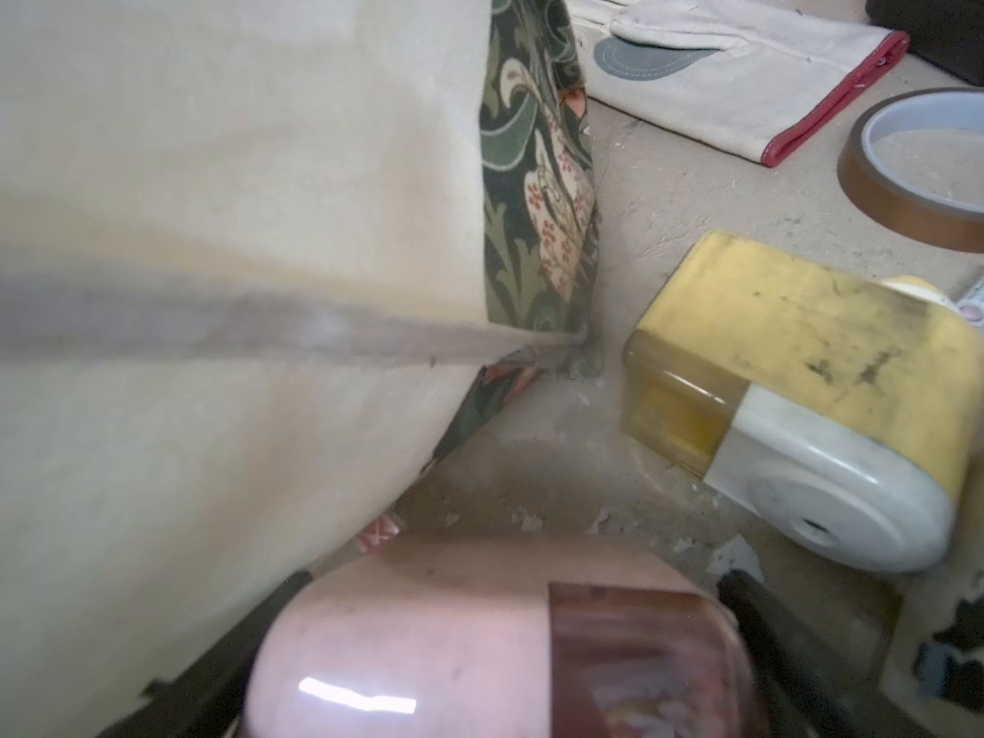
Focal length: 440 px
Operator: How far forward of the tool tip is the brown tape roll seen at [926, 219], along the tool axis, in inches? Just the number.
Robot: 4.7
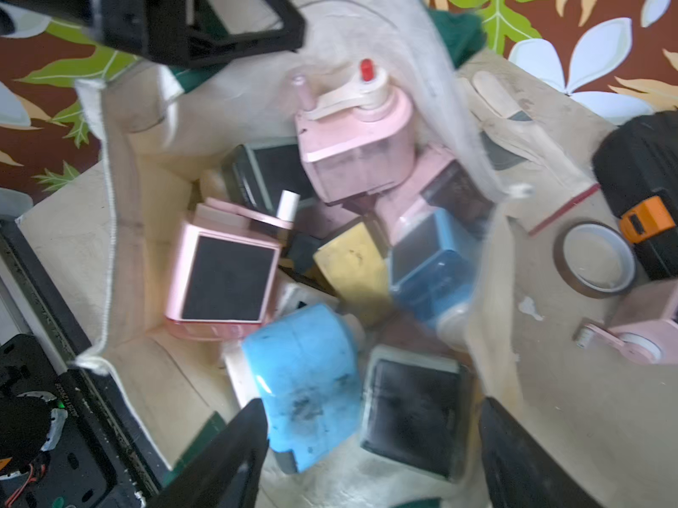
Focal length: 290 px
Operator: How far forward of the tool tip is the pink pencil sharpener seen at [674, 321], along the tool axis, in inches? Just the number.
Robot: 5.7
